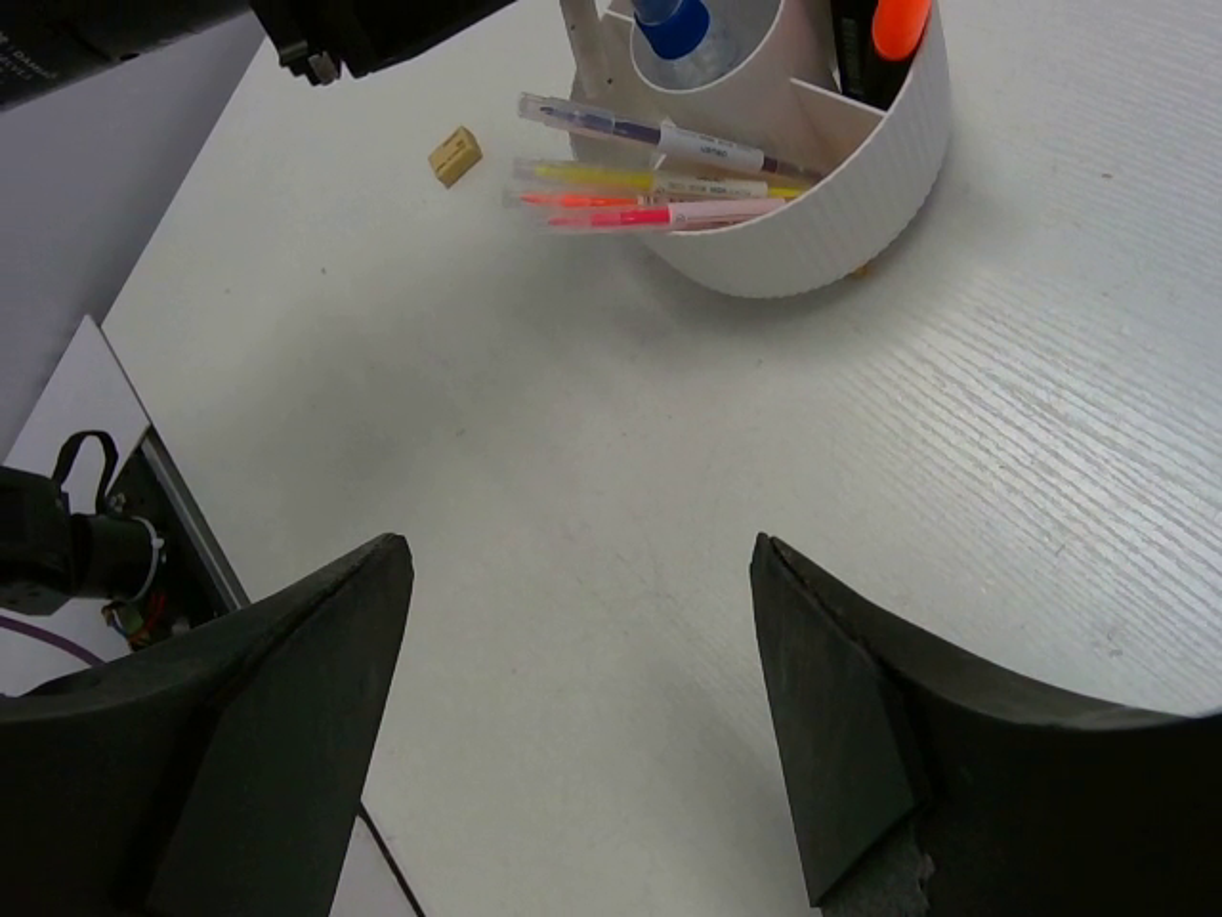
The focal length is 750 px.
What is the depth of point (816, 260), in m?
0.305
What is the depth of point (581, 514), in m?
0.400
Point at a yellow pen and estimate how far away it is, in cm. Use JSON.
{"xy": [531, 170], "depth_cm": 28.3}
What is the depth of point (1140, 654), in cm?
26.8
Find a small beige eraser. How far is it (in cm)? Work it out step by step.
Pixel: (461, 151)
Edge pixels: (437, 175), (474, 138)
Span in pixels = √((474 - 437)² + (175 - 138)²) = 52 px
Physical span ≈ 3.3 cm
Depth = focal length · physical span / span in pixels = 750 · 3.3 / 52 = 47.6 cm
